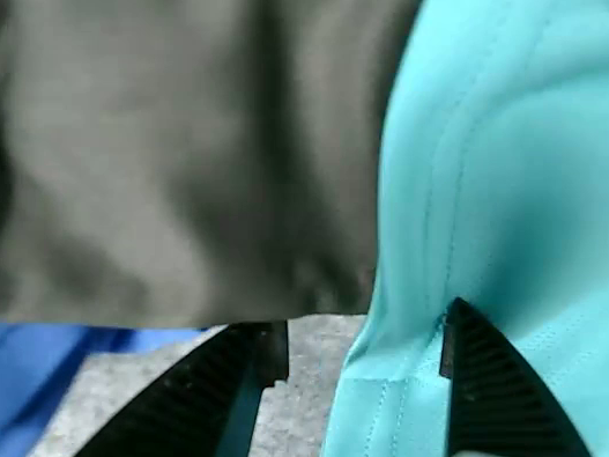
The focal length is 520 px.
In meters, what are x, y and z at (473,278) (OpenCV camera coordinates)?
(0.038, 0.011, 0.119)

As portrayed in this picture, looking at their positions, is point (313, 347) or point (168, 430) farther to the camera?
point (313, 347)

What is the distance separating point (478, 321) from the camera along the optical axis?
11.3 cm

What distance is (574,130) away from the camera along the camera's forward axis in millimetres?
103

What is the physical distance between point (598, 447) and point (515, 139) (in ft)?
0.27

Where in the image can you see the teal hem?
(506,170)

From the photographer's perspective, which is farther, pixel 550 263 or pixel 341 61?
pixel 550 263

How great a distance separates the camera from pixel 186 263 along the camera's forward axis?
9.7cm

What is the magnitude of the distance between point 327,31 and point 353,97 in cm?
1.2

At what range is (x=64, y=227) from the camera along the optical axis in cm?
9.4

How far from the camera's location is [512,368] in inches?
3.83

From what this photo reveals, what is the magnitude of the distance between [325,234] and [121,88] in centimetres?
4.7

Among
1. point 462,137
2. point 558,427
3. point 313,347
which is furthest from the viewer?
point 313,347

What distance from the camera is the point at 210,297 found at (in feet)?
0.33

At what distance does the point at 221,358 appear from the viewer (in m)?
0.11

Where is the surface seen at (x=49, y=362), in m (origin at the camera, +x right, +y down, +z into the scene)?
(-0.044, 0.023, 0.092)

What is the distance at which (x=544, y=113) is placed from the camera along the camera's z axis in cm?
10.2

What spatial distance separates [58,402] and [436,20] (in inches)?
3.78
